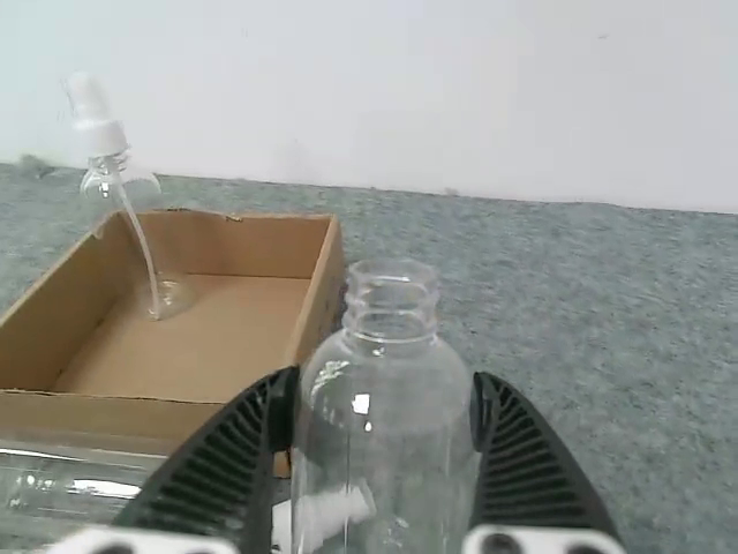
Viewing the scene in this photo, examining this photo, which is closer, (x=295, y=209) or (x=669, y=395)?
(x=669, y=395)

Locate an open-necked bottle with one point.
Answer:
(388, 306)

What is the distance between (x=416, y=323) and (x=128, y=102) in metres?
0.449

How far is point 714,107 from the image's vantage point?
15.12 inches

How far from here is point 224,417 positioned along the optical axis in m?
0.104

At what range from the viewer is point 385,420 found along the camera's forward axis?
11.2 cm

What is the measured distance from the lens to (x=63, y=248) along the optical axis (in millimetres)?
400

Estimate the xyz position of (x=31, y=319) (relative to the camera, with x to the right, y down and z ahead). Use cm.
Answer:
(-18.1, 2.1, 27.1)

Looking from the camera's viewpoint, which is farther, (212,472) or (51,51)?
(51,51)

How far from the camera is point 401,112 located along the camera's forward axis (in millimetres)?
427

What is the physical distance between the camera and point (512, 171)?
44.1cm

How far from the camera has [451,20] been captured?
0.381 m

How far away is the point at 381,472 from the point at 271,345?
0.679ft

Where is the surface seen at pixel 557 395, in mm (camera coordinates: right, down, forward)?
(95, 63, 280)

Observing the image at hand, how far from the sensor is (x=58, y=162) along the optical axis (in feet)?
1.682

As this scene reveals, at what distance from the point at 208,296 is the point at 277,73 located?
0.198m

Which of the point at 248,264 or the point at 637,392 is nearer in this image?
the point at 637,392

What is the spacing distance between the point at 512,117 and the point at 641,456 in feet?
0.885
